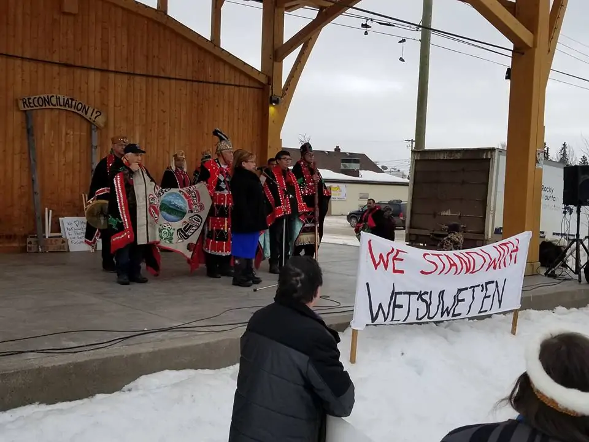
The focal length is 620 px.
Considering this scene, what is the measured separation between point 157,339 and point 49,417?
1122 mm

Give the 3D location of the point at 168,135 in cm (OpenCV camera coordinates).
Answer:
(-237, -161, 1162)

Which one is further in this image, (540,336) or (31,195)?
(31,195)

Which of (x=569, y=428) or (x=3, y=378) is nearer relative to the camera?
(x=569, y=428)

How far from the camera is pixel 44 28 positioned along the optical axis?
1015 cm

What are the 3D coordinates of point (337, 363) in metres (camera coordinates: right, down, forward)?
(0.17, 0.58, 2.51)

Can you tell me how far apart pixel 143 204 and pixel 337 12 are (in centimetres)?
688

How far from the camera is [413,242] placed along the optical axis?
15695mm

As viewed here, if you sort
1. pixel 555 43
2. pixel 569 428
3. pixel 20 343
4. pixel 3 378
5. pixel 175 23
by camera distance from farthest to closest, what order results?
pixel 175 23, pixel 555 43, pixel 20 343, pixel 3 378, pixel 569 428

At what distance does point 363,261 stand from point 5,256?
6.51 meters

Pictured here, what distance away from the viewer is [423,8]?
1748 cm

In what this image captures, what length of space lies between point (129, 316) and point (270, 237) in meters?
3.41

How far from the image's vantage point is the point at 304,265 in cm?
269

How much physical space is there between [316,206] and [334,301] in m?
2.18

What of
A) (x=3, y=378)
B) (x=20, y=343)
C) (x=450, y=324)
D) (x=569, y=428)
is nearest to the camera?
(x=569, y=428)

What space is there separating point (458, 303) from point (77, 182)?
23.6 feet

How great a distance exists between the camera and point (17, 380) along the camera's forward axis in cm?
369

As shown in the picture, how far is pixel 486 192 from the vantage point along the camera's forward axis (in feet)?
46.5

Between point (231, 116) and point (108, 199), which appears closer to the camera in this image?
point (108, 199)

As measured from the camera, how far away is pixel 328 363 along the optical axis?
8.06 feet

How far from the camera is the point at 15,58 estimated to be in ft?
32.3

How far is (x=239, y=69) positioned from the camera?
12.5 m

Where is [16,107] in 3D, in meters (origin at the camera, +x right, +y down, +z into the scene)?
(-4.46, -1.81, 9.88)
